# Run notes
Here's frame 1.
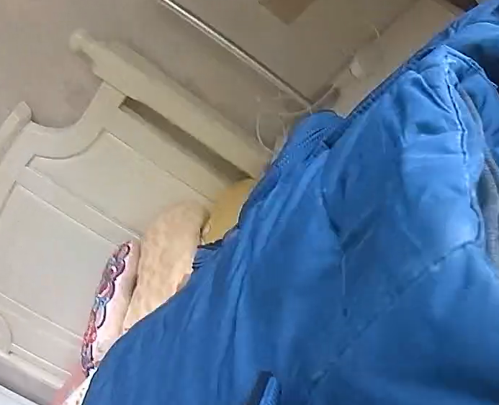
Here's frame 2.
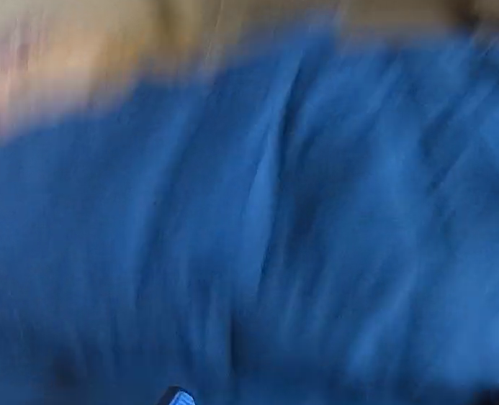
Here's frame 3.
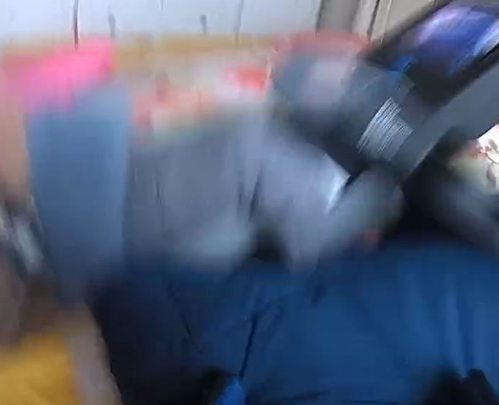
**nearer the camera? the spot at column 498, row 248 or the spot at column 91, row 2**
the spot at column 498, row 248

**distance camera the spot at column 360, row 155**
15.9 cm

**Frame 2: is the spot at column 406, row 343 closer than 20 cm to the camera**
yes

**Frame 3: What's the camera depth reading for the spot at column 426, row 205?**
17.6 cm

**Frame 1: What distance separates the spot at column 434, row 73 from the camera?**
10.7 cm

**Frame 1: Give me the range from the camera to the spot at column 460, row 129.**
9.1 cm

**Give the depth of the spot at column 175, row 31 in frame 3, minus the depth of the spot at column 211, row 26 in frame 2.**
105.3 cm

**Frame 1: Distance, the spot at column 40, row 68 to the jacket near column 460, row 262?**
119.8 cm

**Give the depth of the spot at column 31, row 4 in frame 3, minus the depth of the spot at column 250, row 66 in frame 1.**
69.0 cm

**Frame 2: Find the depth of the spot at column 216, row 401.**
12.2 cm

